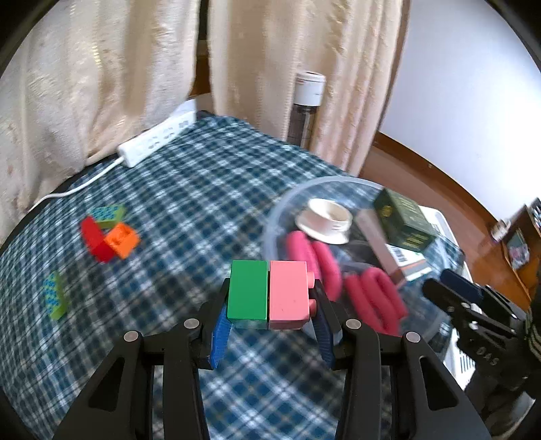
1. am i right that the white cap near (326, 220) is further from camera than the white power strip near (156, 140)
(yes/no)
no
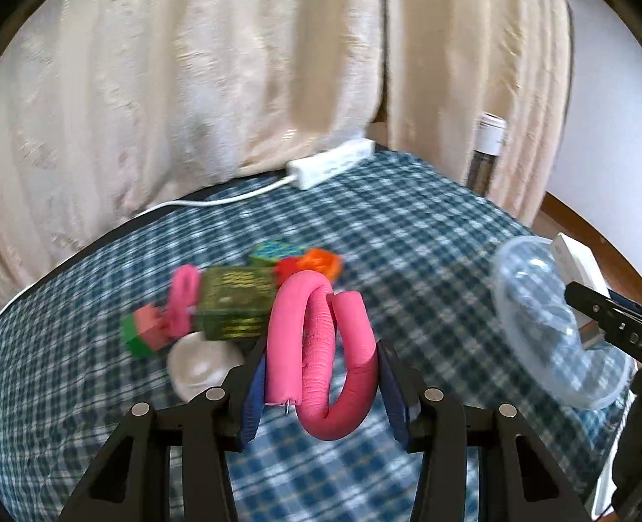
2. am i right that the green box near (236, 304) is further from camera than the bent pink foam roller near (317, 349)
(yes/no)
yes
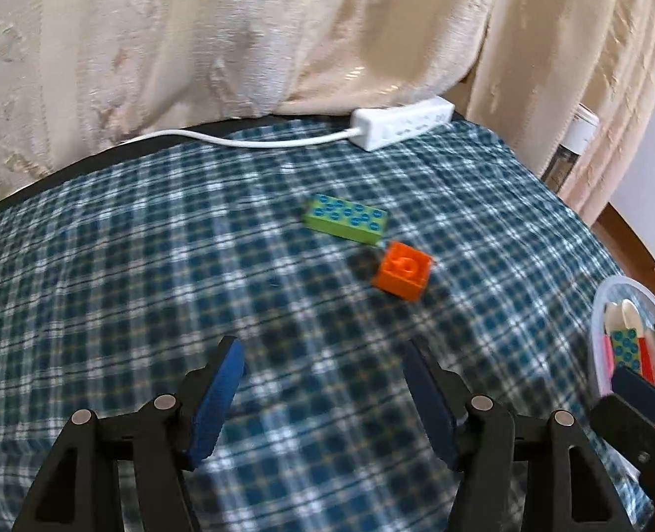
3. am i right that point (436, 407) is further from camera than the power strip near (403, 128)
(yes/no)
no
